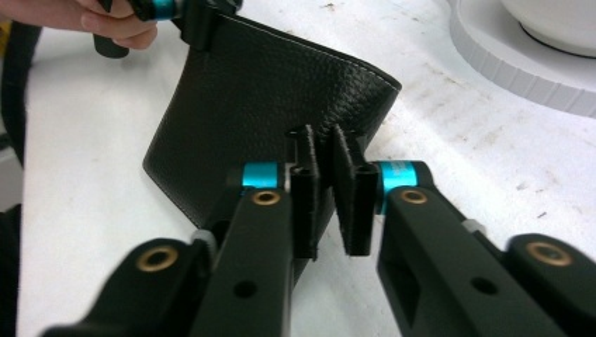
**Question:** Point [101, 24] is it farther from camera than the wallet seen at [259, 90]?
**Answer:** Yes.

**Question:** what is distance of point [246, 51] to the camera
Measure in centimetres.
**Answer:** Point [246, 51] sits about 12.6 cm away.

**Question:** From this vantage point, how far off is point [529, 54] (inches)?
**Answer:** Maybe 6.8 in.

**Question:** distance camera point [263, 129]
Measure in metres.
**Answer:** I'd say 0.116 m.

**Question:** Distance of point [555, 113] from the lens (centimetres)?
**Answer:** It's 16.2 cm away.

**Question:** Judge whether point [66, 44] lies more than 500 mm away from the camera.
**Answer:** No.

